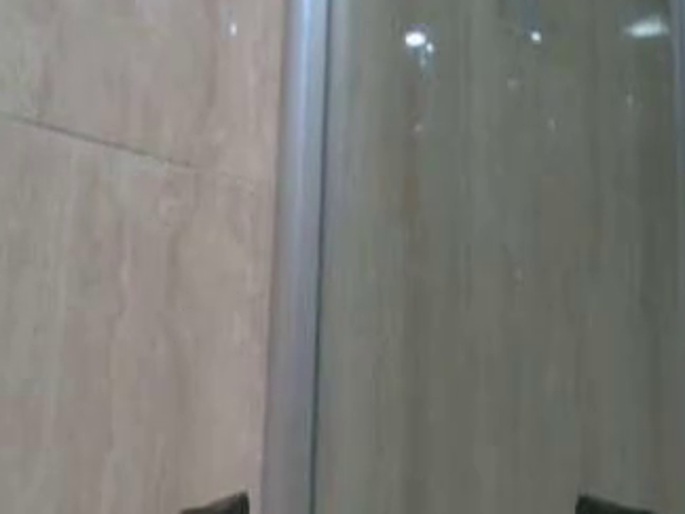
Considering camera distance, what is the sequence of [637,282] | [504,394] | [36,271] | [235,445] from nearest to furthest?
[637,282] → [504,394] → [36,271] → [235,445]

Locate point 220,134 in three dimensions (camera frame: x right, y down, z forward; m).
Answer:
(-0.103, -0.079, 0.597)

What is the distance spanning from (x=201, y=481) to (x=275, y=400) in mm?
76

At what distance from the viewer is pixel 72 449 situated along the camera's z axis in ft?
1.648

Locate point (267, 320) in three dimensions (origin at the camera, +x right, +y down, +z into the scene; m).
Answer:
(-0.064, 0.041, 0.596)

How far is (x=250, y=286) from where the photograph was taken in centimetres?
59.3

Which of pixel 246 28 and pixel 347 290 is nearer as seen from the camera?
pixel 347 290

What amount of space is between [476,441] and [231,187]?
0.918 feet

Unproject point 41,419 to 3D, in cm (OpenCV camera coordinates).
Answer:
(-21.3, 8.7, 49.4)

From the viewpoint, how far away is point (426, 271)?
1.594ft

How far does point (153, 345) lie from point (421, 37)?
274mm

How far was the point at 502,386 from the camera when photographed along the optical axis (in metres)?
0.415

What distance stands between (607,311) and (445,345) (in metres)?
0.128

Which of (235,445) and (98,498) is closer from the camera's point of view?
(98,498)

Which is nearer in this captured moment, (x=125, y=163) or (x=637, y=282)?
(x=637, y=282)

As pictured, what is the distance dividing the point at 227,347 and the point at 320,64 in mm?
205

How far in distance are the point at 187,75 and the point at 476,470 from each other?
34.5 cm

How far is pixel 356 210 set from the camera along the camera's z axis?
0.561m

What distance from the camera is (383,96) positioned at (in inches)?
21.63

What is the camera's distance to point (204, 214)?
580mm

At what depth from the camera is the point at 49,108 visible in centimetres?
52.5

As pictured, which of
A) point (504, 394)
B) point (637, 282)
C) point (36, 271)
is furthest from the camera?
point (36, 271)

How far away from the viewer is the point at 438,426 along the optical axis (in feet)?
1.486
